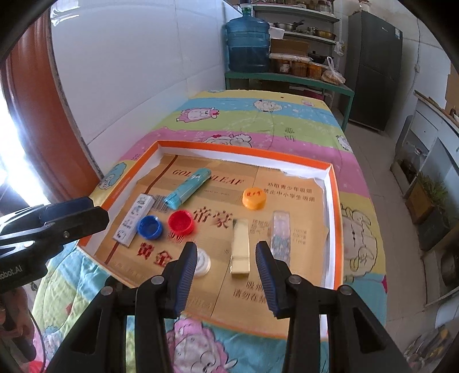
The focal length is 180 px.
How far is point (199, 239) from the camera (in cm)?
19.3
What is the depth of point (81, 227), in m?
0.090
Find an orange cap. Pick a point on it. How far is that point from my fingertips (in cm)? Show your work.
Where the fingertips would meet: pixel (229, 249), depth ≈ 12.9 cm
Orange cap: pixel (254, 197), depth ≈ 21.1 cm
Ahead = object depth − fingertip depth = 21.1 − 12.9 = 8.2 cm
Right of the fingertips ≈ 3.1 cm
Down from the fingertips ≈ -4.0 cm
Distance = √(ahead² + right² + down²) = √(8.2² + 3.1² + (-4.0)²) = 9.6 cm
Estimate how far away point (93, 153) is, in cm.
26.2
